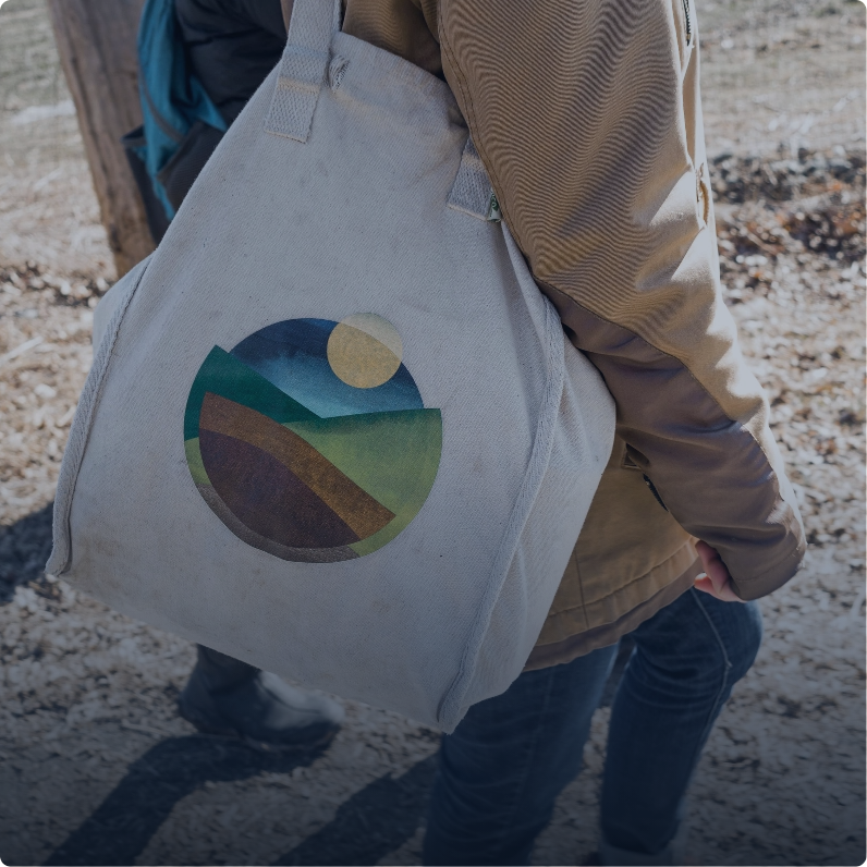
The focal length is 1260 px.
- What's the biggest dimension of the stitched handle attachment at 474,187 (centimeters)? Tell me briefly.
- 7 centimetres.
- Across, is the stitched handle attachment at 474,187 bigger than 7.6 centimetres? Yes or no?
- no
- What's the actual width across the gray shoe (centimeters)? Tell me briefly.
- 10 centimetres wide.
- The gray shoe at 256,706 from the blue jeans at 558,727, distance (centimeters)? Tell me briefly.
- Approximately 59 centimetres.
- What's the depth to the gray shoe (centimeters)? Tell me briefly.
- Close to 178 centimetres.
